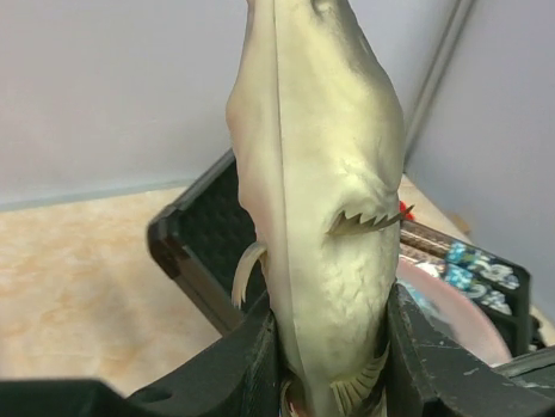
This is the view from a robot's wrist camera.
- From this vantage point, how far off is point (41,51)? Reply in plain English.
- Along the camera's viewing axis, point (41,51) is 59.5 cm out.
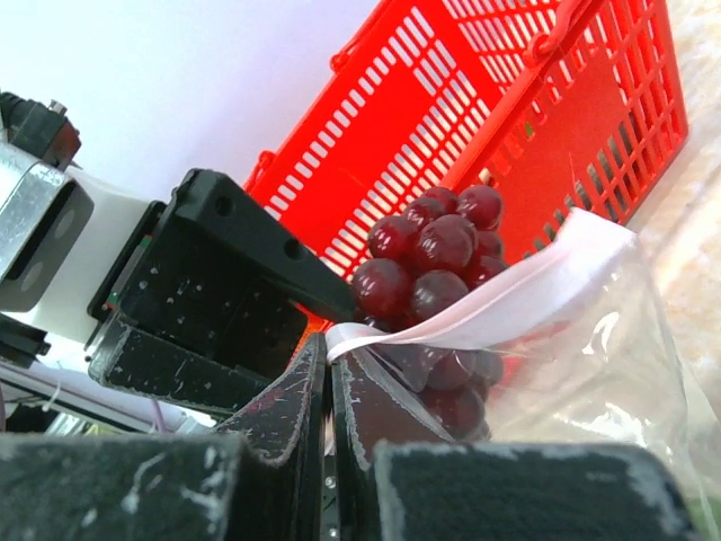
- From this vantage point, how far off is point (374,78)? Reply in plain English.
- Along the camera's viewing axis, point (374,78) is 60.8 cm out.
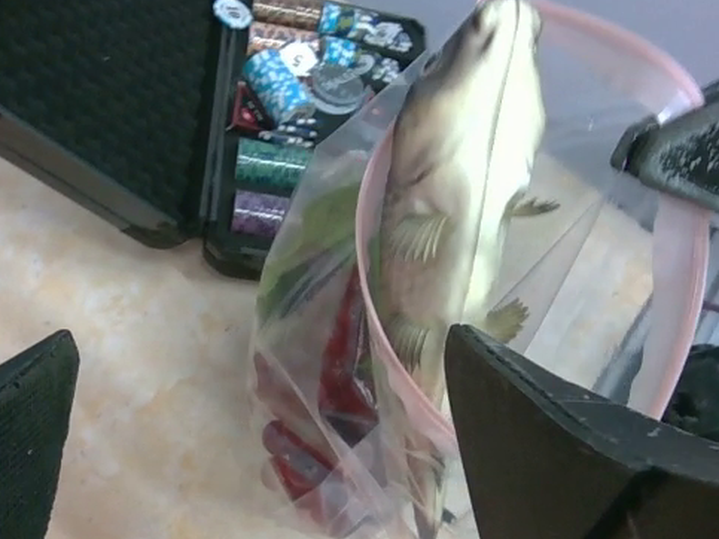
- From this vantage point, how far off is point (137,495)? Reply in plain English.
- Along the camera's viewing axis, point (137,495) is 43.0 cm out.
